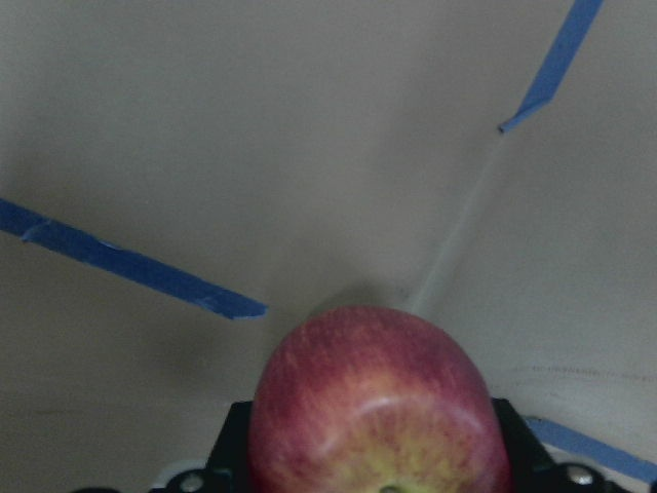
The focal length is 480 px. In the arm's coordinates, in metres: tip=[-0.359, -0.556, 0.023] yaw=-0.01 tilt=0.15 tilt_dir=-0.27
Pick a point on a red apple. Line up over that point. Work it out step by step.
Red apple: at (373, 405)
Going straight down, the gripper lands at: (354, 386)
Offset right in the image ≈ -0.007 m (as if seen from straight overhead; perspective puts the point's pixel right of the landing spot)
Offset up in the image ≈ 0.026 m (as if seen from straight overhead; perspective puts the point's pixel below the landing spot)
Image right, in the arm's axes = (cos(yaw), sin(yaw)) = (cos(-0.01), sin(-0.01)) = (1.000, -0.010)
Image up, in the arm's axes = (-sin(yaw), cos(yaw)) = (0.010, 1.000)
Move = offset right × image right + offset up × image up = -0.007 × (1.000, -0.010) + 0.026 × (0.010, 1.000) = (-0.007, 0.026) m
Goal = tip + move = (-0.359, -0.556) + (-0.007, 0.026) = (-0.366, -0.530) m
Distance to move = √((-0.007)² + 0.026²) = 0.027 m
Lined up to begin with (within 0.02 m)? 0.027 ≥ 0.02, so no
